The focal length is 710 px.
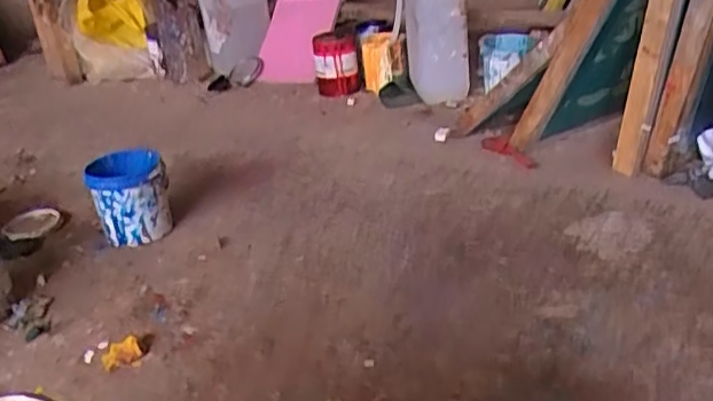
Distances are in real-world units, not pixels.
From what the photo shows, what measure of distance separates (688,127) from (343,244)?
2.038ft

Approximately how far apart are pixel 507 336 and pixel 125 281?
22.25 inches

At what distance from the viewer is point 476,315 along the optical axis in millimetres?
928

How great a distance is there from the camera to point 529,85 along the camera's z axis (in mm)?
1335

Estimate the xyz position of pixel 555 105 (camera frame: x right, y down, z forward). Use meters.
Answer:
(0.356, -0.169, 1.271)

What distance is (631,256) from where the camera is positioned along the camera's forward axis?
99.3 centimetres

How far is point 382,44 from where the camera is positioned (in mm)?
1768

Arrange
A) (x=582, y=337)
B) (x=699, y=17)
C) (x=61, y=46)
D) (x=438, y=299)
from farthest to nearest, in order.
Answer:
1. (x=61, y=46)
2. (x=699, y=17)
3. (x=438, y=299)
4. (x=582, y=337)

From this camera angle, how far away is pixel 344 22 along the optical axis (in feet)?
6.716

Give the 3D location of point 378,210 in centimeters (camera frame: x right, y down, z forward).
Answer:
(3.7, 1.6, 119.0)

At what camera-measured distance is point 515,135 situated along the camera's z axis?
134.5 centimetres

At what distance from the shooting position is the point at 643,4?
3.623 ft

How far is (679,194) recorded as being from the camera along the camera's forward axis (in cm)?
116.4

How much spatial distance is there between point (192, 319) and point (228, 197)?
38.8 centimetres

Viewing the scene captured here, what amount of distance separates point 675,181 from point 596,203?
0.166 m

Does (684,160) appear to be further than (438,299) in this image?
Yes

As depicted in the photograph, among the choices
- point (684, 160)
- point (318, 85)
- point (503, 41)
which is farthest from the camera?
point (318, 85)

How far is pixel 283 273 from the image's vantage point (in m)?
1.038

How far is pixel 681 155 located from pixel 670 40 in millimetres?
219

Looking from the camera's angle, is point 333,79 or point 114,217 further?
point 333,79

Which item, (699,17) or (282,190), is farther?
(282,190)

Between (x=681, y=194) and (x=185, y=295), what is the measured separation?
0.802 meters

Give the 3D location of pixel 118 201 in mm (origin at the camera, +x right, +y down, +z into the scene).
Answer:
(-376, 1, 1122)
